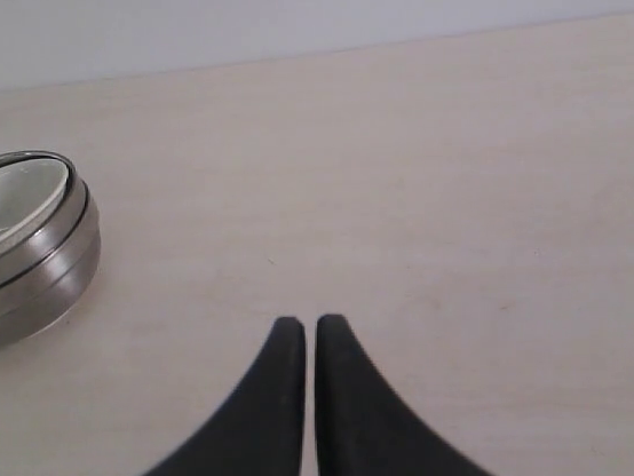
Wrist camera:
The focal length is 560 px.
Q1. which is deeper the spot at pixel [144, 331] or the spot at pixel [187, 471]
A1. the spot at pixel [144, 331]

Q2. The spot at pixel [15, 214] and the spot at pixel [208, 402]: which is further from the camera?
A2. the spot at pixel [15, 214]

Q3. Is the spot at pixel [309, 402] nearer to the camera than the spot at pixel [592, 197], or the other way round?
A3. the spot at pixel [309, 402]

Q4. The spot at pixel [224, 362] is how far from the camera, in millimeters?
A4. 333 millimeters

